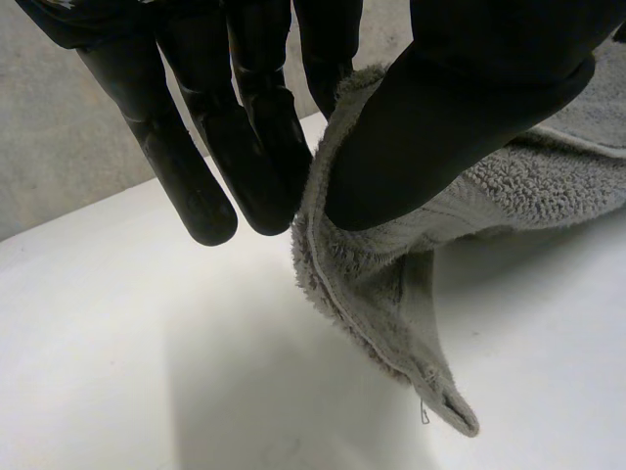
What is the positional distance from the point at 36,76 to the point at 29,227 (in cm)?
22.5

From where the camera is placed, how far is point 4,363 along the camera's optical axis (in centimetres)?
34.7

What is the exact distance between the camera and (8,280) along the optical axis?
46.8 centimetres

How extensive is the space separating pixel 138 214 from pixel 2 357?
23.0 cm

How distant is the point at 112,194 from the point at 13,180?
0.13m

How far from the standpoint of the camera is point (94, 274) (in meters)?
0.43

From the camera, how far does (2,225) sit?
578mm

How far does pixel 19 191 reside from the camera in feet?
1.87

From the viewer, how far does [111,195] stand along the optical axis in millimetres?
620

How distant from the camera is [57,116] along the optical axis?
0.56m

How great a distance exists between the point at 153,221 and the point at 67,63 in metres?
0.27

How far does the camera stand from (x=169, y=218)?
0.49 meters

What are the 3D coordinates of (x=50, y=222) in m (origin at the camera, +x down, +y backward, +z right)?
(-0.024, -0.585, -0.405)

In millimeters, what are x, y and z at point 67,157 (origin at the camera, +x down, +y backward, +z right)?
(-123, -579, -375)

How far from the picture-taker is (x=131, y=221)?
51.7 centimetres

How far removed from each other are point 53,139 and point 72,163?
0.133 ft

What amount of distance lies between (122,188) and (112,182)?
0.02 meters

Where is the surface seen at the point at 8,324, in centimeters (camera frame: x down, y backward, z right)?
(9.0, -39.5, -31.7)
